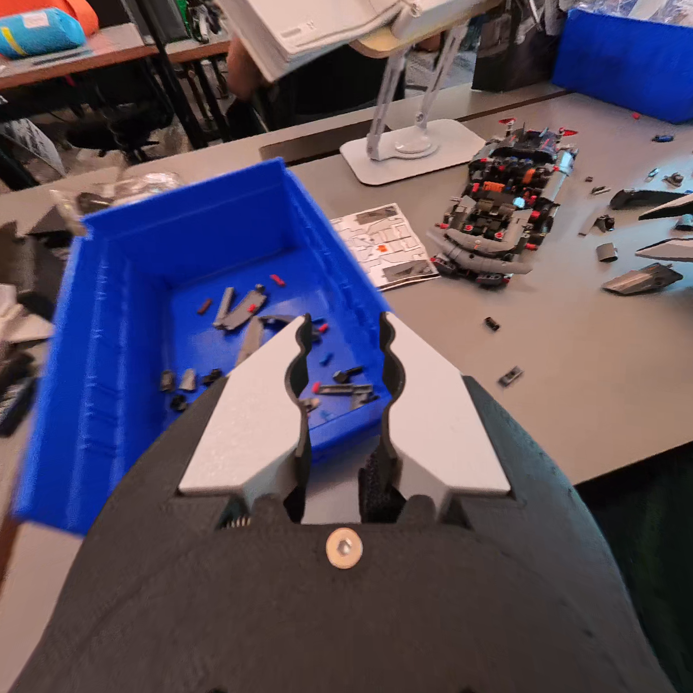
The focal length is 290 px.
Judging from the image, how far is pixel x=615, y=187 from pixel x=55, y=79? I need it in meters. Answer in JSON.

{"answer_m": 2.054}

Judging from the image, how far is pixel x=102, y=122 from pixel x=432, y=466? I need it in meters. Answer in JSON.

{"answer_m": 2.348}

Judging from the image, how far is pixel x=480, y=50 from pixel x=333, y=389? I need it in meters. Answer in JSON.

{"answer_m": 0.756}

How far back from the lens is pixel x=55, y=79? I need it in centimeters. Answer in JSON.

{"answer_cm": 125.3}

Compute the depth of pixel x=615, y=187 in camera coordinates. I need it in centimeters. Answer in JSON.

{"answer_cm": 38.7}

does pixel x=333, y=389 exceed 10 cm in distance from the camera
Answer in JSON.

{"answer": true}

